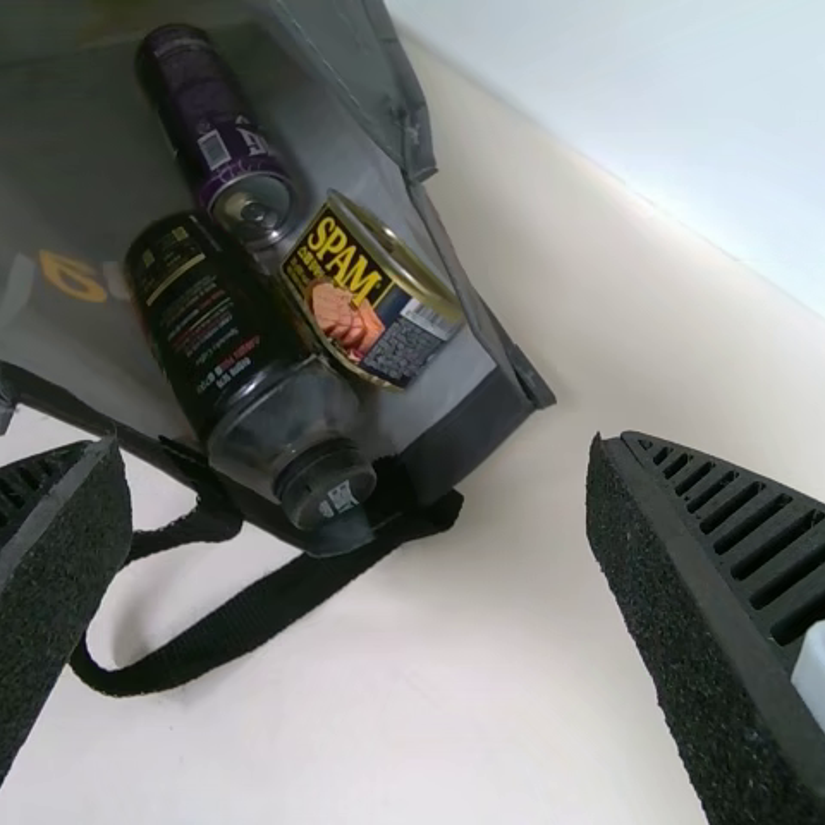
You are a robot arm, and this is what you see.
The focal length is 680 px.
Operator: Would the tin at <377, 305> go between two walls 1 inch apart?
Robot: no
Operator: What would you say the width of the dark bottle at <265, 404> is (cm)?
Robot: 6
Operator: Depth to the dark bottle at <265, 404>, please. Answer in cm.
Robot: 27
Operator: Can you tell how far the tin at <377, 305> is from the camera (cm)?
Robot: 29
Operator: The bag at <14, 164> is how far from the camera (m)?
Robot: 0.40
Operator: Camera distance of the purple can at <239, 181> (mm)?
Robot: 361
